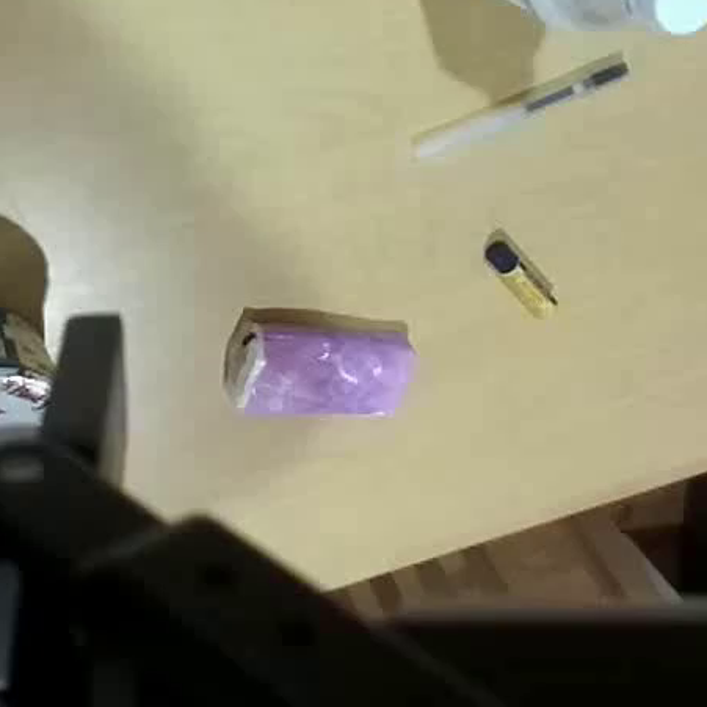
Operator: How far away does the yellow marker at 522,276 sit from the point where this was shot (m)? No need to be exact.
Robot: About 0.74 m.
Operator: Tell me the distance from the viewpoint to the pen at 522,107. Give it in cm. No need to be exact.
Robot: About 68 cm.
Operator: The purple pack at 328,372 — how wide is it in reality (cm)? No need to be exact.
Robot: About 7 cm.
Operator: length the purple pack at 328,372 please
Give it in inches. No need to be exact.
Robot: About 5 in.
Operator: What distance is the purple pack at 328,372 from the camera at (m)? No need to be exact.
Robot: About 0.71 m.
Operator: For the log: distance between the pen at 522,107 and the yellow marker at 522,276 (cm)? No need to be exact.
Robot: About 12 cm.
